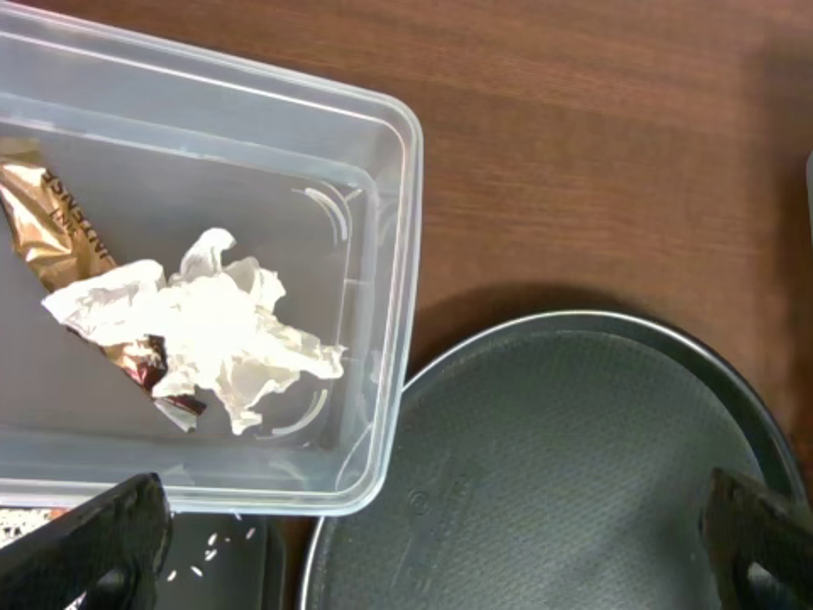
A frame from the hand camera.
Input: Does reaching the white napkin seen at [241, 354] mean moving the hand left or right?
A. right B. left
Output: B
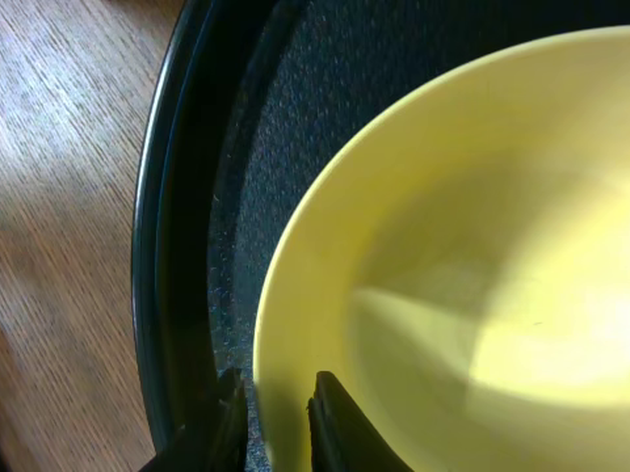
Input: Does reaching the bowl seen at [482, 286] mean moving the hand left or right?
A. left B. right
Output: B
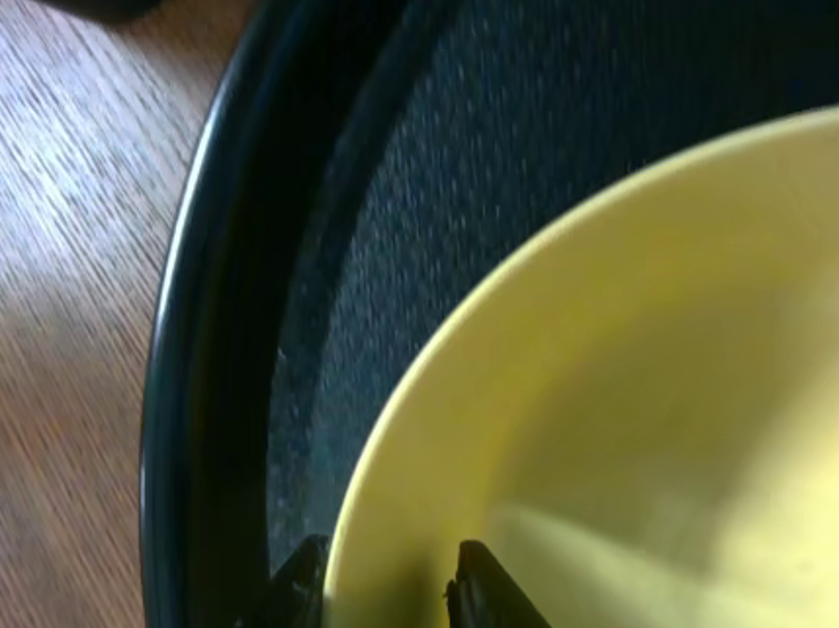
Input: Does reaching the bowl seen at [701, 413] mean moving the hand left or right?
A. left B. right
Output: B
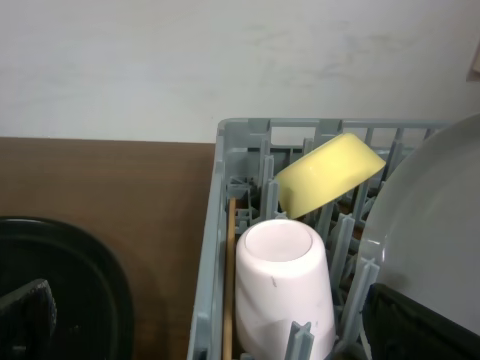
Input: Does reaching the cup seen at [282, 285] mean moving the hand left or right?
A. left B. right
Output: B
